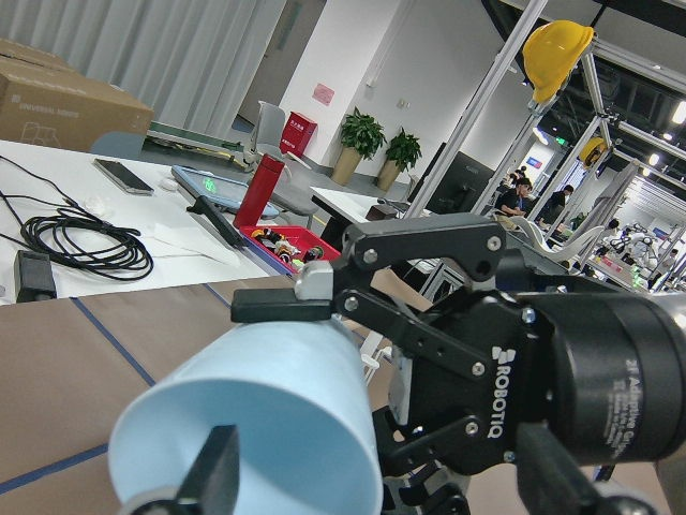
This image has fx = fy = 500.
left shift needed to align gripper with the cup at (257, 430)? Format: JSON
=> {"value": true}
